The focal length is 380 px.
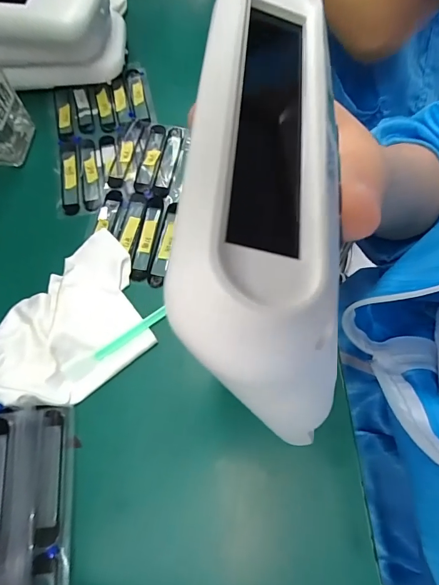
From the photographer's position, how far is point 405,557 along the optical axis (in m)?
0.289

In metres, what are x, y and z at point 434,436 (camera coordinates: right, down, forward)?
(0.109, 0.073, 0.194)

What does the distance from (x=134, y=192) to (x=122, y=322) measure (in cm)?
12.1

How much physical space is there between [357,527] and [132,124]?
1.248 feet

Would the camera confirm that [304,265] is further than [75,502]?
No

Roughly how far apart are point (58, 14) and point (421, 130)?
0.301 m

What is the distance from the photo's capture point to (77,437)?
0.272m

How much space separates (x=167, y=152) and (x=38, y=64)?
14.3 cm

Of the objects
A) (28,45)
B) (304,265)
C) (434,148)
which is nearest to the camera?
(304,265)

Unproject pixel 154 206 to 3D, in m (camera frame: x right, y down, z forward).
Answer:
(-0.058, -0.076, 0.338)

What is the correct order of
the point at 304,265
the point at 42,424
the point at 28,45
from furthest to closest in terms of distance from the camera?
the point at 28,45
the point at 42,424
the point at 304,265

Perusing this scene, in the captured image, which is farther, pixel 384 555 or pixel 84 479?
pixel 384 555

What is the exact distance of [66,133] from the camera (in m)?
0.369

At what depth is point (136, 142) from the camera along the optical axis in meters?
0.365

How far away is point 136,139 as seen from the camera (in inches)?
14.40

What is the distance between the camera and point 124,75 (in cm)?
39.3

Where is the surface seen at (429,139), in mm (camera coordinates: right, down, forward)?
(158, -115, 285)

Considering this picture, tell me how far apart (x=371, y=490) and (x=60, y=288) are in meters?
0.298

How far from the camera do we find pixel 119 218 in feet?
1.104

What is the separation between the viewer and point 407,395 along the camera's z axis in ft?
0.745

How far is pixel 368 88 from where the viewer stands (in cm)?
40.7

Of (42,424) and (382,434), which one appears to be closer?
(42,424)

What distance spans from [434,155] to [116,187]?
0.858 feet
